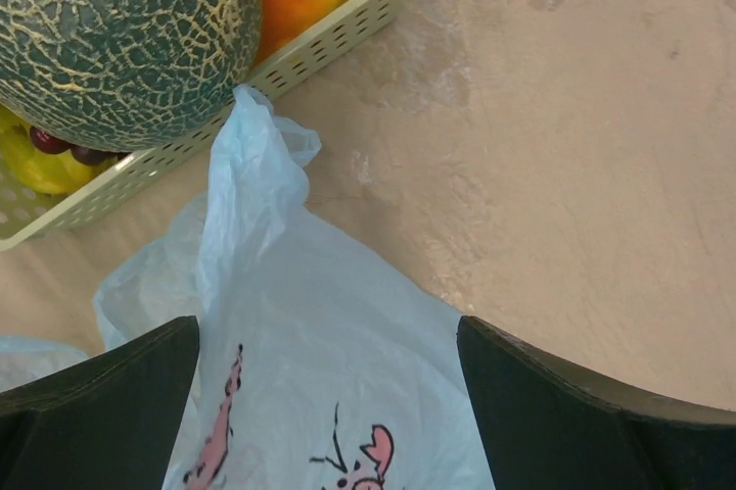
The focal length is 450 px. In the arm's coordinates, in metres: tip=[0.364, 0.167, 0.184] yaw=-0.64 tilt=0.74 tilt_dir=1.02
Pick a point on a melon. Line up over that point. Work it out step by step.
Melon: at (115, 71)
Where the gripper would land: (346, 268)
Gap right in the image ≈ -0.067 m
Gap up in the image ≈ 0.083 m
Image right, in the arm's axes = (cos(yaw), sin(yaw)) = (cos(-0.64), sin(-0.64)) = (0.802, -0.597)
Image up, in the arm's axes = (-sin(yaw), cos(yaw)) = (0.597, 0.802)
Move = gap right * image right + gap up * image up = -0.067 * (0.802, -0.597) + 0.083 * (0.597, 0.802) = (-0.004, 0.107) m
Target = tip + move = (0.364, 0.167) + (-0.004, 0.107) = (0.360, 0.274) m
Length of the move = sqrt((-0.004)^2 + 0.107^2) = 0.107 m
Lined up before moving (within 0.02 m)? 0.107 >= 0.02, so no
